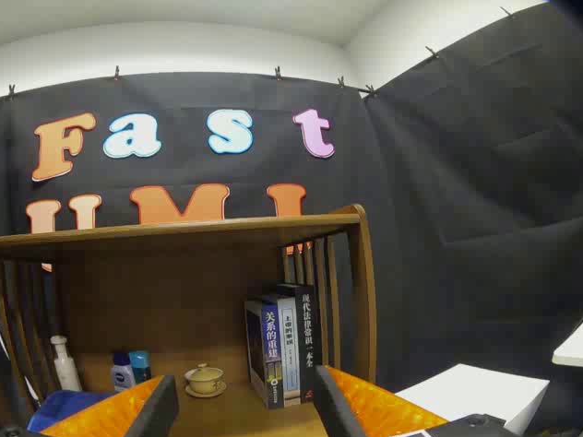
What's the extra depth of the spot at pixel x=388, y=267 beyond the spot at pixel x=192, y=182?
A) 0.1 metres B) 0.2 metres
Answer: B
